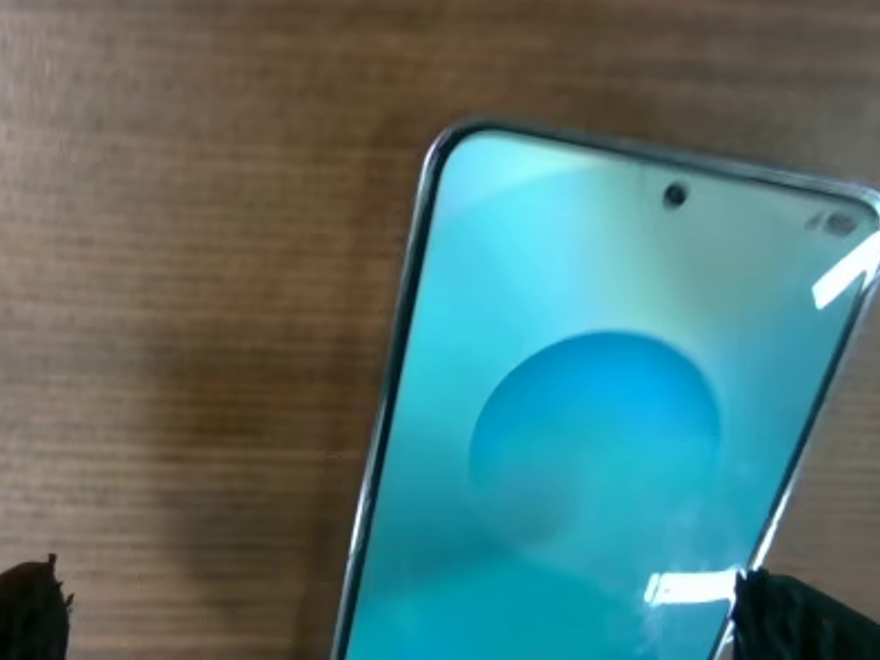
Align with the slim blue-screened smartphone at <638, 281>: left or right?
right

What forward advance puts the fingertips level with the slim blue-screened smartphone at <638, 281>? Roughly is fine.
3 centimeters

